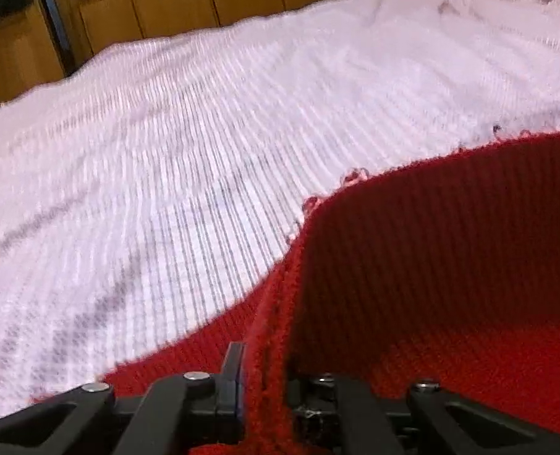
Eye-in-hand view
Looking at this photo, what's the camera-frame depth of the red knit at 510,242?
17.4 cm.
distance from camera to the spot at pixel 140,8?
228.1 cm.
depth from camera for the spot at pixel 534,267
18.0 cm.
